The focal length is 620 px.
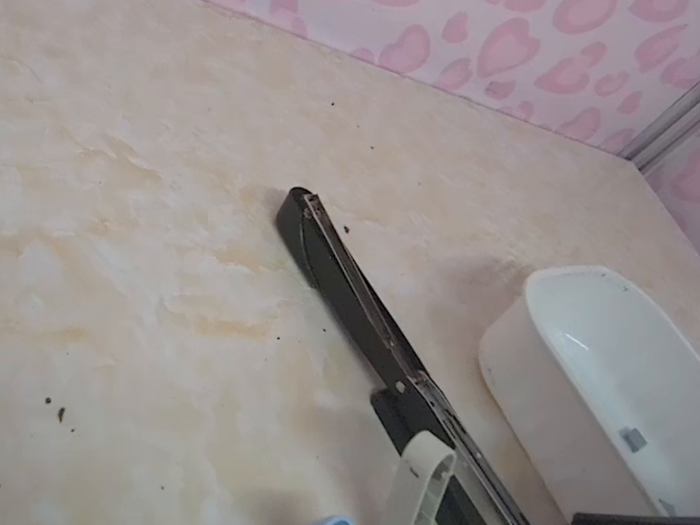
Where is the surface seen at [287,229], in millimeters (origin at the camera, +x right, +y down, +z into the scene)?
(-47, -22, 436)

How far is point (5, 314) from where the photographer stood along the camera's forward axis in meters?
0.285

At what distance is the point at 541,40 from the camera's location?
2.578 feet

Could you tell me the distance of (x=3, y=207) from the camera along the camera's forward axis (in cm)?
31.7

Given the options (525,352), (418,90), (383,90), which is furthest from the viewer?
(418,90)

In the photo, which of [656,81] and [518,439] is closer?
[518,439]

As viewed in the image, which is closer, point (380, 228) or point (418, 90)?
point (380, 228)

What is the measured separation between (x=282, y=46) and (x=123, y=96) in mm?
219

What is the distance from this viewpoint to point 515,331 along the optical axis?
1.471 feet

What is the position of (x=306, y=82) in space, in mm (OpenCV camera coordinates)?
(-45, -161, 591)

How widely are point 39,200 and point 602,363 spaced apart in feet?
1.475

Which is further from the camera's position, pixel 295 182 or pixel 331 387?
pixel 295 182

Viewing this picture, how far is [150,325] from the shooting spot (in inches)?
13.15

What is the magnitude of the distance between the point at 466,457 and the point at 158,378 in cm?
17.9

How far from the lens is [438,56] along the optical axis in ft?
2.490

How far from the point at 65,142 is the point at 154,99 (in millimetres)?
95

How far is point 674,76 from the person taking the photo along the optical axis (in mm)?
895

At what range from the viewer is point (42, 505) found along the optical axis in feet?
0.825

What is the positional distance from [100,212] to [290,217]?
133mm

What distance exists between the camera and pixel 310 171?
1.665ft

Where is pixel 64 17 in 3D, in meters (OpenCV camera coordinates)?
(-0.223, -0.180, 0.441)

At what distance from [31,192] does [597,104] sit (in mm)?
766

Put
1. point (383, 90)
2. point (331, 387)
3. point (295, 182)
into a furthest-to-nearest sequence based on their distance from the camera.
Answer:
1. point (383, 90)
2. point (295, 182)
3. point (331, 387)
